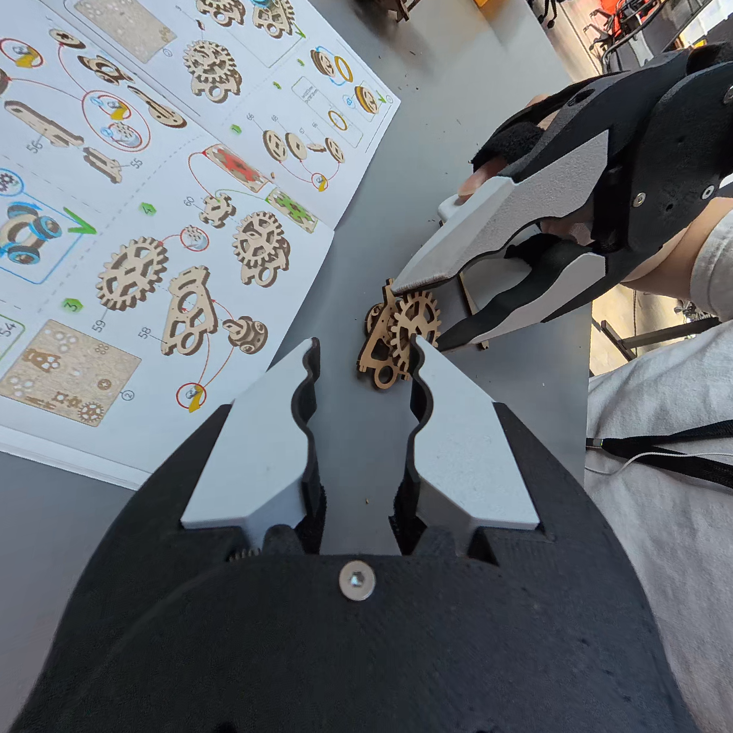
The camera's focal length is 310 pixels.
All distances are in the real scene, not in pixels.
The point at x=324, y=508 lies at a distance from the point at x=341, y=481 of about 14 mm.
From where the picture was taken, the point at x=407, y=34 is about 274 mm away.
The estimated depth of the point at x=515, y=383 from the camera is 248 mm.
By my estimate, the point at x=341, y=481 is 149 mm from the camera.
From the lens, the point at x=97, y=223 is about 107 mm away.
The distance from the point at x=546, y=0 to the point at x=119, y=397 is 4966 mm.
In this image, the depth of the point at x=324, y=508 is roughly 141 mm.
By my estimate, the point at x=546, y=0 is 3006 mm from the camera.
